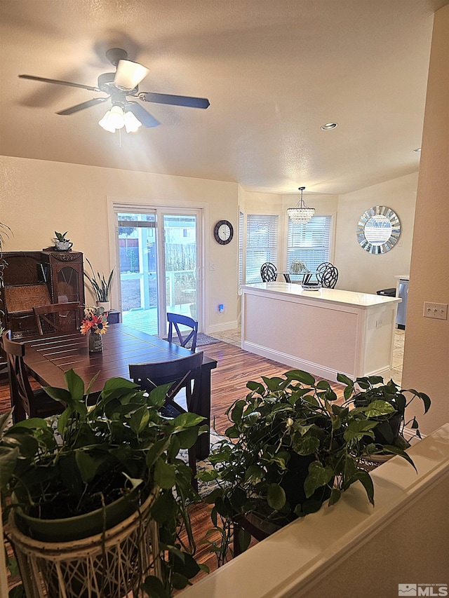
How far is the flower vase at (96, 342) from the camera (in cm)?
261.9
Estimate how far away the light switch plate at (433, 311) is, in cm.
237.7
